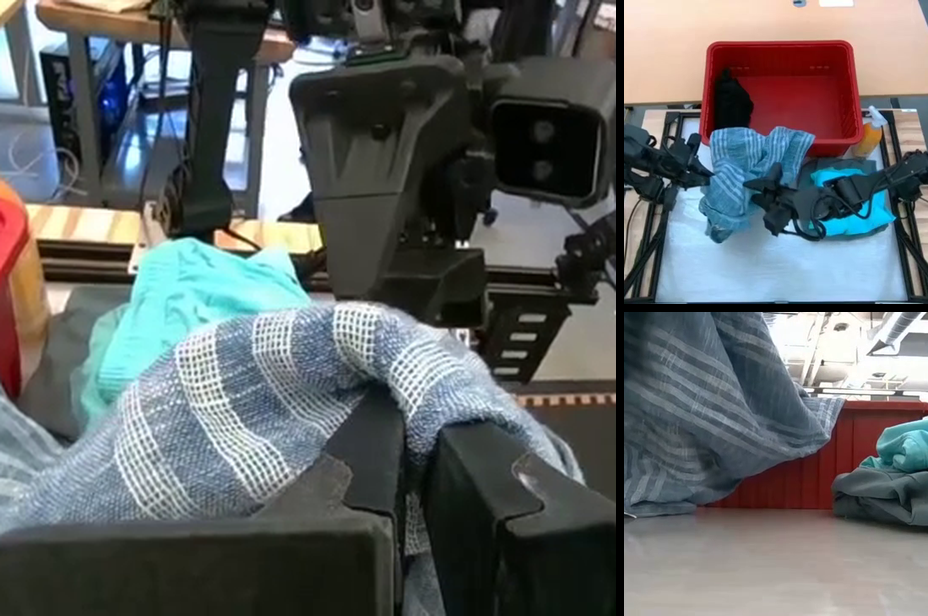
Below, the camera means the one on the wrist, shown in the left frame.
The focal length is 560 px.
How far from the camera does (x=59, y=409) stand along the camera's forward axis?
1.781ft

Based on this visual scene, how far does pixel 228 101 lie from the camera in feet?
1.98

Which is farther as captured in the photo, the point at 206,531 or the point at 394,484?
the point at 394,484

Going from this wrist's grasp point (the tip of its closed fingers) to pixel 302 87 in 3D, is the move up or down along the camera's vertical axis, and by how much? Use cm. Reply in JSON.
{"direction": "up", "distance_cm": 9.6}

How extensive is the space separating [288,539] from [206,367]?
8.3 centimetres

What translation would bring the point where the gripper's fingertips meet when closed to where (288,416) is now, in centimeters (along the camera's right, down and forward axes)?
(-2.4, 0.2, 0.4)

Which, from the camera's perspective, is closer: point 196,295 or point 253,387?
point 253,387

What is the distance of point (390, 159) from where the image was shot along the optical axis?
18.5 cm

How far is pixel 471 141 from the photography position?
19.6 cm

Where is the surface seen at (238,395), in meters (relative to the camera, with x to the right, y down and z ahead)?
(-0.014, 0.018, 0.114)

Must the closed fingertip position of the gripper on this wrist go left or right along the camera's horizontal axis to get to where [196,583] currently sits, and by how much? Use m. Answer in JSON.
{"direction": "left", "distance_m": 0.028}

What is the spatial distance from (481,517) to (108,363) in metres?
0.49

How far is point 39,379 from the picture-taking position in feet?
1.89

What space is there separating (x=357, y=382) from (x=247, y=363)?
2.3 cm

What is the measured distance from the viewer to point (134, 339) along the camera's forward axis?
1.773ft

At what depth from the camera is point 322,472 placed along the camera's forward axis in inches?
2.72

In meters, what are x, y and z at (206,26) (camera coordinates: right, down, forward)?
(-0.092, -0.257, 0.516)

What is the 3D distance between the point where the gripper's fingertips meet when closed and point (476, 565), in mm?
45

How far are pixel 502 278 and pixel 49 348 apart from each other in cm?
65.6

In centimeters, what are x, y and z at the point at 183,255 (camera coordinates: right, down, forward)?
(-13.9, -5.9, 64.5)

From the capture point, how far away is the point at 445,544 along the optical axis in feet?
0.26

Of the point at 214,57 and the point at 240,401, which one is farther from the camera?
the point at 214,57

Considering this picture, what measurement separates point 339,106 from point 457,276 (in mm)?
76

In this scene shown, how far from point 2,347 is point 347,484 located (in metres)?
0.53

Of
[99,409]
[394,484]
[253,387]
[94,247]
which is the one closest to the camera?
[394,484]

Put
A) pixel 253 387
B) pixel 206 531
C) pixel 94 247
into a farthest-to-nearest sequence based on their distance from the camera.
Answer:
pixel 94 247 > pixel 253 387 > pixel 206 531

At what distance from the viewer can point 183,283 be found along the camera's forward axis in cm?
61.4
